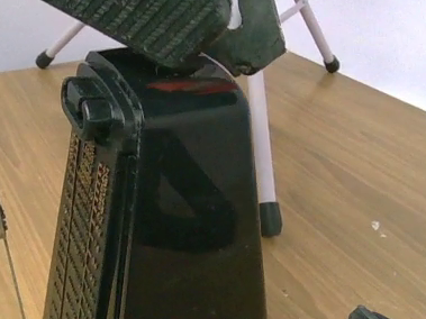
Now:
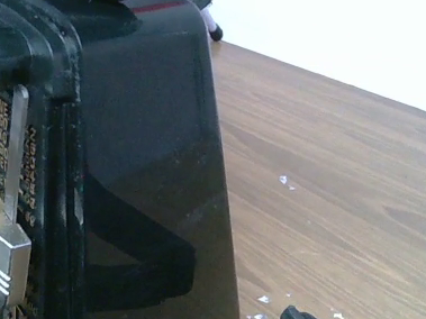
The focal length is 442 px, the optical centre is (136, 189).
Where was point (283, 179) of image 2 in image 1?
[376, 225]
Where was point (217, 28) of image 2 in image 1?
[334, 60]
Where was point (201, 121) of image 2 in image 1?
[245, 178]
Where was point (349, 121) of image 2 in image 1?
out of view
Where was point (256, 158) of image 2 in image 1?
[350, 200]
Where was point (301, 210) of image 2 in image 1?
[389, 260]
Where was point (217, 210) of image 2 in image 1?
[253, 250]
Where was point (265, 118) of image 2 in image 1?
[369, 159]
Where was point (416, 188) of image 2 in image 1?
out of view
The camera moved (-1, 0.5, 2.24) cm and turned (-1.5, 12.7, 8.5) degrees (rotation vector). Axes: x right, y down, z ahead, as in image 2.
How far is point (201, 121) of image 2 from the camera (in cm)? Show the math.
Match in image 1: (245, 178)
Lens distortion: small
With the camera's turn undone = (245, 178) rotated by (1.5, -12.7, -8.5) degrees = (142, 158)
Disparity in x = 142 - 201 = -59 px
Pixels from centre = 142 - 136 = 6 px
Depth = (focal length * move right - pixels from centre * move ahead) / disparity = (442 * (-1) - 6 * 2.24) / (-59) = (-442 - 13.44) / (-59) = -455.44 / (-59) = 7.7 cm
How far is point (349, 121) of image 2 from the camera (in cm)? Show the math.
Match in image 1: out of view, so can't triangulate
Estimated depth ~ 47.5 cm
